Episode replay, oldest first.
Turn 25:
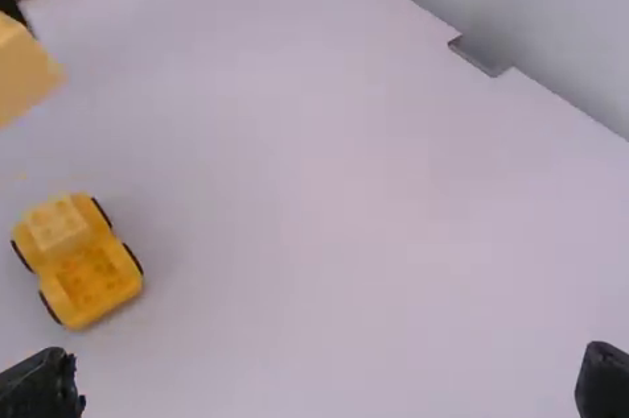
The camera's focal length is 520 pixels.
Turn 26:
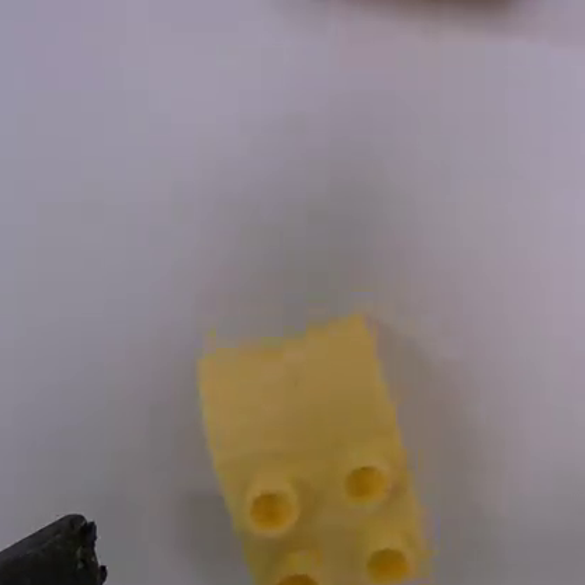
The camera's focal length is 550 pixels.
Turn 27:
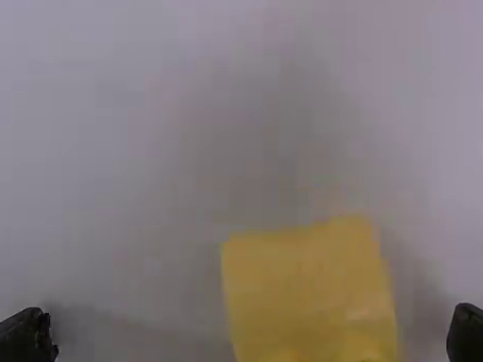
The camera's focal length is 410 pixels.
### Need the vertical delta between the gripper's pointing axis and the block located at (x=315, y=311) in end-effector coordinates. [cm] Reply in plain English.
Measured in the wrist cam image, the block located at (x=315, y=311)'s vertical distance from the end effector's aim line is 1.9 cm up.

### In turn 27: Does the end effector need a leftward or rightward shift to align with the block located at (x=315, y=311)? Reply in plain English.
In the photo, the block located at (x=315, y=311) is found to the right of the gripper.

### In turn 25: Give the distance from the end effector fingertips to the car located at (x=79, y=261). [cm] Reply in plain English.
The gap from the gripper tips to the car located at (x=79, y=261) is around 29.7 cm.

